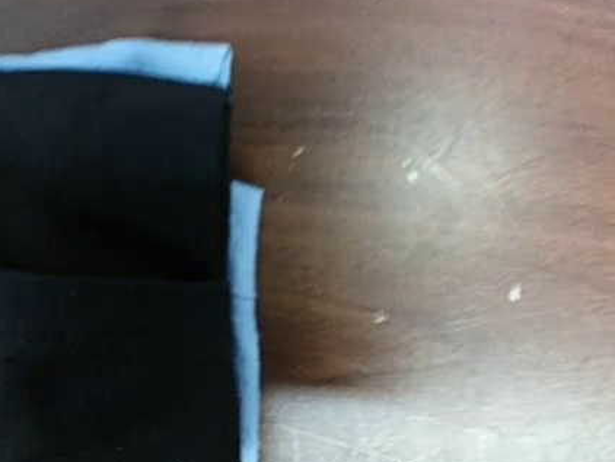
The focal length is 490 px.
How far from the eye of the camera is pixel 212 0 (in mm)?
125

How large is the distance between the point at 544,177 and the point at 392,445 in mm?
88

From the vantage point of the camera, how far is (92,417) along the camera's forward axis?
0.371 feet

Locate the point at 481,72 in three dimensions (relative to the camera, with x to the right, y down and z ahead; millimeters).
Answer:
(48, -43, 124)

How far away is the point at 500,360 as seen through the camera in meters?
0.130

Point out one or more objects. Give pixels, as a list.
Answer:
- light blue shirt (104, 59)

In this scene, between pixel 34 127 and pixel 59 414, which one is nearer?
pixel 34 127

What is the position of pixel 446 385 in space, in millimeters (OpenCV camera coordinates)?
(40, 44, 131)

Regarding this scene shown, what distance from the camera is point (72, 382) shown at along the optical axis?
0.113 metres

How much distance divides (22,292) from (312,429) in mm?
88

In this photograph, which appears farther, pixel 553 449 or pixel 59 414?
pixel 553 449

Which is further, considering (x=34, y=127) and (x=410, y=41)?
(x=410, y=41)

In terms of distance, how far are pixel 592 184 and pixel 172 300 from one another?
0.119 meters

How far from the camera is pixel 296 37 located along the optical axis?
0.125 metres

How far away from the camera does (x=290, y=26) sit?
0.409ft

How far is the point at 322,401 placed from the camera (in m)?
0.132

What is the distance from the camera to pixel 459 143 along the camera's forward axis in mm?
126

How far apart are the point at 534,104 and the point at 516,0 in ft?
0.101
